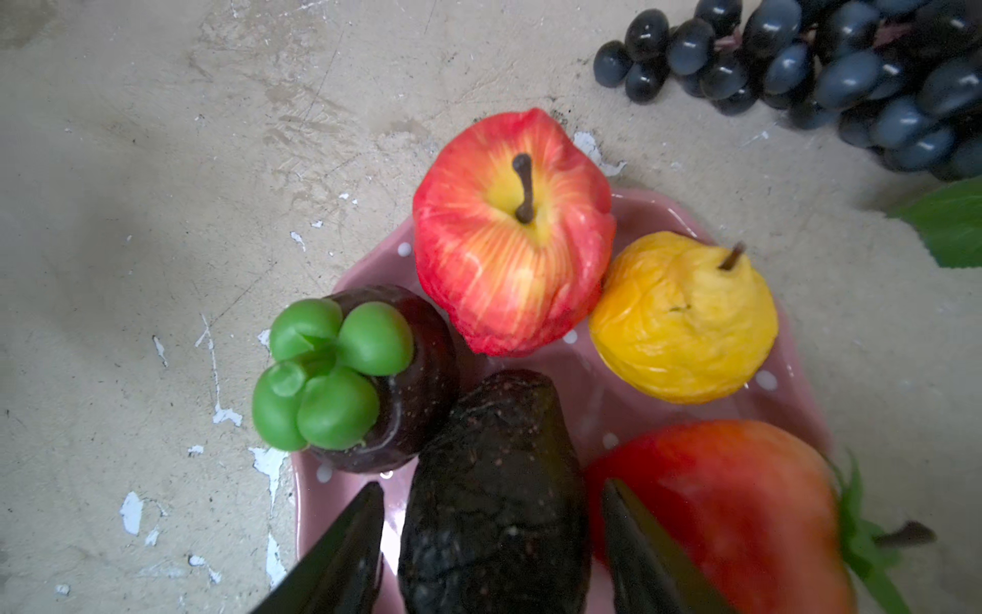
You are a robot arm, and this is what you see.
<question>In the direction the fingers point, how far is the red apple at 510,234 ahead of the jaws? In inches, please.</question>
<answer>0.9</answer>
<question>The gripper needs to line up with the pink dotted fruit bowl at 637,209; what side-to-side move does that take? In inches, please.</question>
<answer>2.4 right</answer>
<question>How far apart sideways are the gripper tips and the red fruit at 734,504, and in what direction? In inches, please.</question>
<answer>2.5 right</answer>
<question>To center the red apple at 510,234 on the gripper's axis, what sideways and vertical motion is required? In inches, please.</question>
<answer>0.2 right and 2.5 up</answer>
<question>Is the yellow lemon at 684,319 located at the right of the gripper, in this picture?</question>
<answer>Yep.</answer>
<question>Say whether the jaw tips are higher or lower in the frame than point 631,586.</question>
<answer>Higher.</answer>
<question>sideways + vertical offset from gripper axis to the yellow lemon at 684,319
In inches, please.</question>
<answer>2.1 right and 1.7 up</answer>
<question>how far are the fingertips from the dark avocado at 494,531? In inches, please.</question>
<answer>0.4</answer>
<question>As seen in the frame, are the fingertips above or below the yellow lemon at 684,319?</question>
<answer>Below.</answer>
